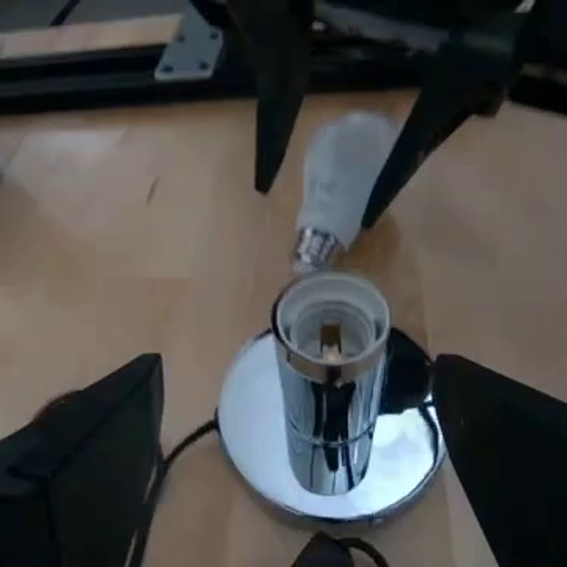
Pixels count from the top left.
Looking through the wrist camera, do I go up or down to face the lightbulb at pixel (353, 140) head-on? up
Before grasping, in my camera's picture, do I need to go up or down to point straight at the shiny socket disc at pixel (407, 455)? down
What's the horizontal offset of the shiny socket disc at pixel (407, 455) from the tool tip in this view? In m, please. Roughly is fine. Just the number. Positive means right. 0.05
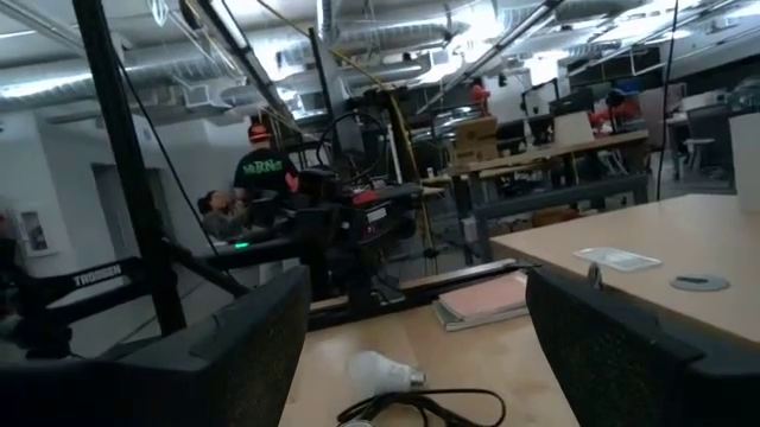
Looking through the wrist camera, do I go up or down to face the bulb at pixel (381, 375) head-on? down
